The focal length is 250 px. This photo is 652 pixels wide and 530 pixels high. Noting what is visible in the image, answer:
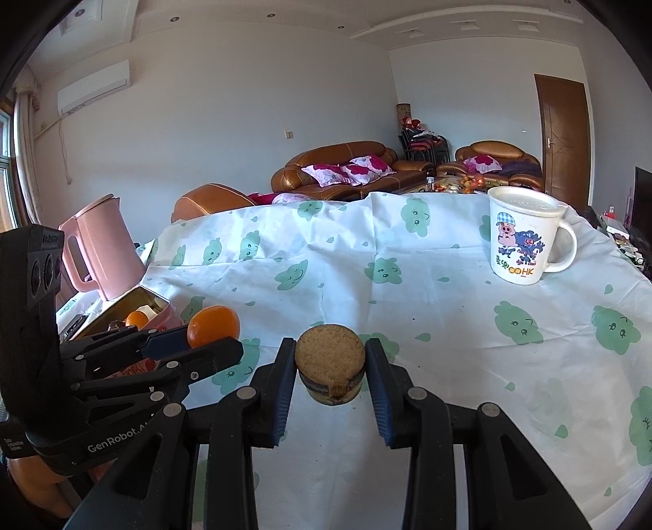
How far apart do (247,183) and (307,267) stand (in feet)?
8.328

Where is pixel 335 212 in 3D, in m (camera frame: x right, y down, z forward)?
(0.010, -0.107, 0.381)

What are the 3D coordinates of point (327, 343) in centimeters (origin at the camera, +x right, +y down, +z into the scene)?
(-0.1, 2.9, 11.4)

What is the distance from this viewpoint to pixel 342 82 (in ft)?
9.167

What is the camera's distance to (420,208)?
34.3cm

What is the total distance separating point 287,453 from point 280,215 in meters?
0.367

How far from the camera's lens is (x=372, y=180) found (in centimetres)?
260.5

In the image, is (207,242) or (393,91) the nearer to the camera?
(207,242)

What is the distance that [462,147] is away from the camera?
309.6 cm

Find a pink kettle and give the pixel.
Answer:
(102, 248)

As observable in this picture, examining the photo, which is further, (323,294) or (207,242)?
(207,242)

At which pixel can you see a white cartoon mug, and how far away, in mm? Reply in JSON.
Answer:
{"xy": [523, 236], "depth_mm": 198}

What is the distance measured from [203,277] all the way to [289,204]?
0.196 meters

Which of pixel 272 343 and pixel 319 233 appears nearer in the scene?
pixel 272 343

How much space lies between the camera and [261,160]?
8.208ft

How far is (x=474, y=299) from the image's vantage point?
0.227 meters

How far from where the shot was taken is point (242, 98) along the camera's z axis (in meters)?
2.081

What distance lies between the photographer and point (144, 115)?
1491 millimetres

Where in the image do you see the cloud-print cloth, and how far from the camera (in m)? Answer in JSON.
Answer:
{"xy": [366, 253], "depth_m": 0.354}

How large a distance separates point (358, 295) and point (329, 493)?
0.615 ft
